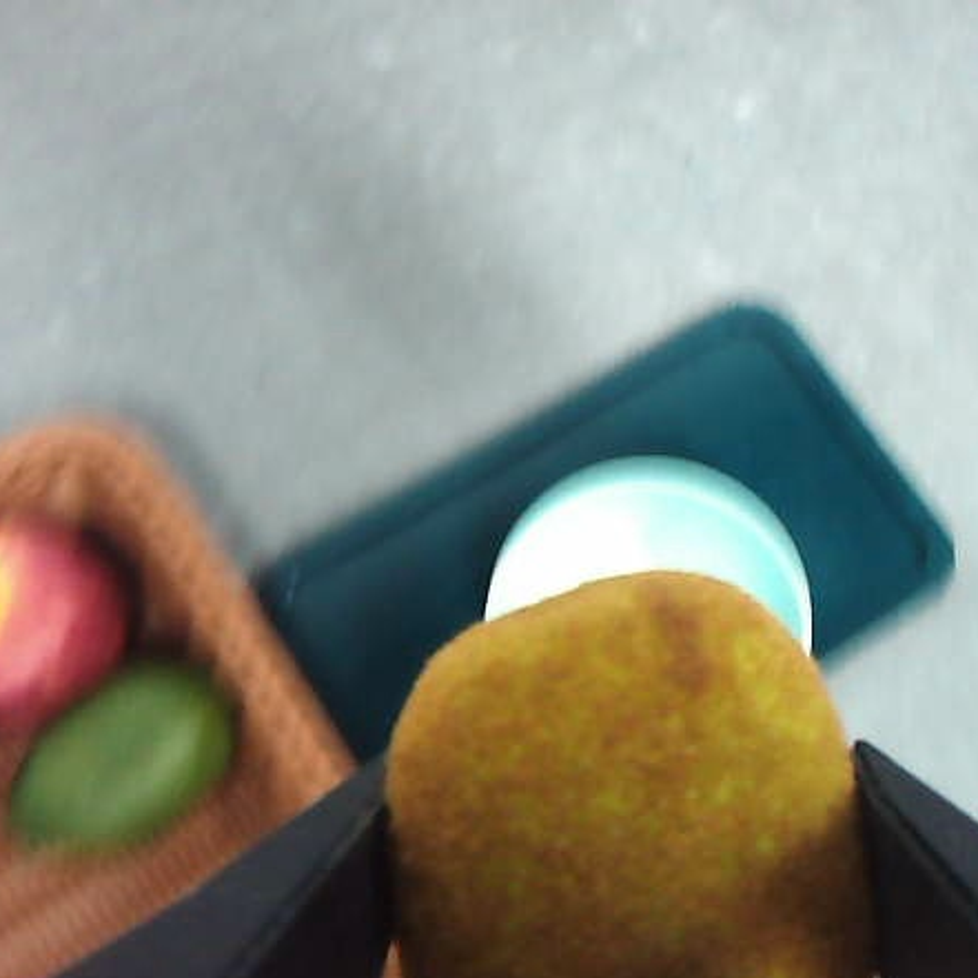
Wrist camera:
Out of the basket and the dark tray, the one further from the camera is the dark tray.
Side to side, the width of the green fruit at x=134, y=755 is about 50 millimetres.
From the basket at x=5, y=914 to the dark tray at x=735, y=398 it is 355 millimetres.
